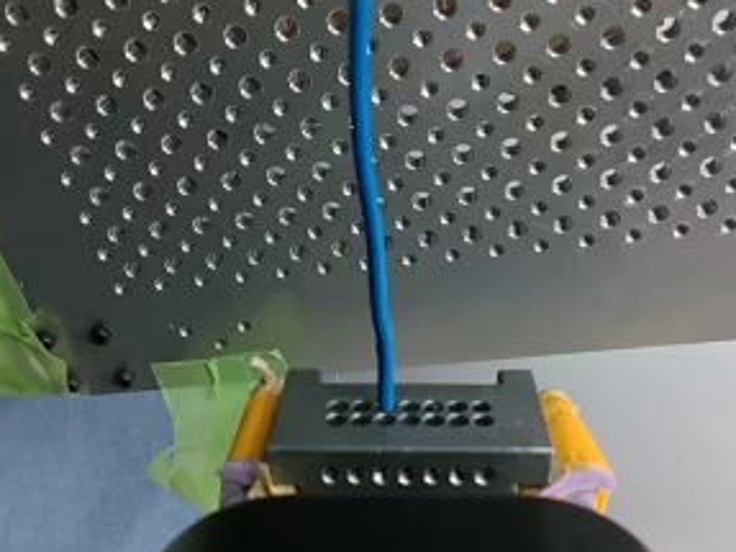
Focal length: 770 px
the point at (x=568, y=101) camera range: 12.0 in.
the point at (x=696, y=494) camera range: 21.6 in.
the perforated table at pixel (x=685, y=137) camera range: 12.1 in.
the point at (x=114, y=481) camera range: 21.2 in.
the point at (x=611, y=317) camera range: 14.4 in.
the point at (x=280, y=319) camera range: 15.0 in.
